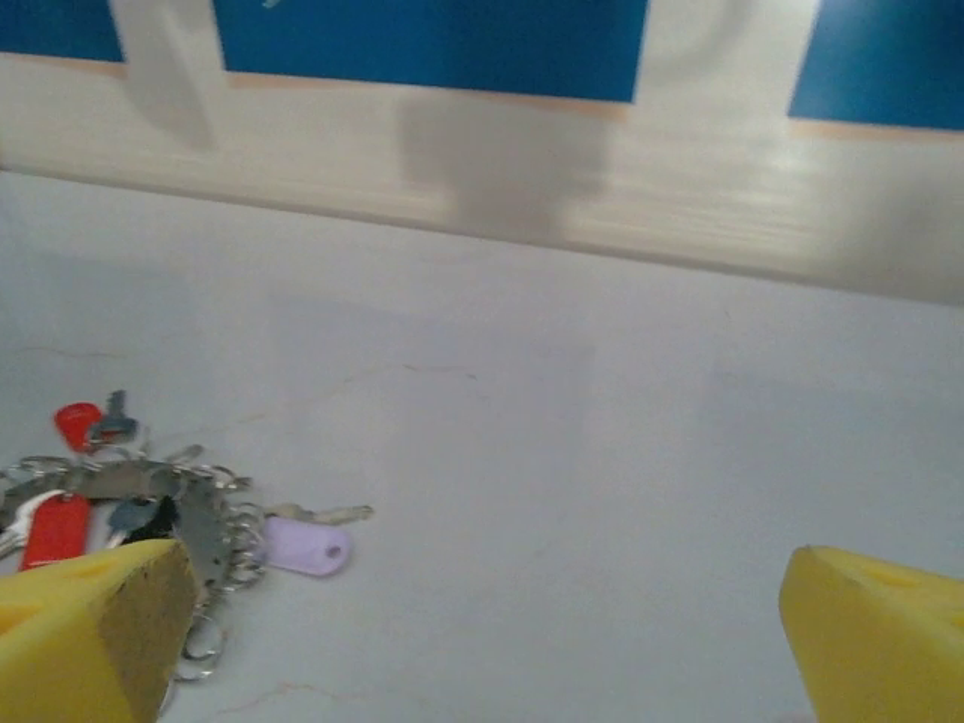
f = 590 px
wondering how long the purple tag near (306, 549) is
Measure in mm. Just the number. Answer: 39
Find the depth of the red key near (71, 420). Measure in mm. Just the number. Answer: 324
What's the depth to the purple tag near (306, 549), in mm? Just the number. Answer: 264
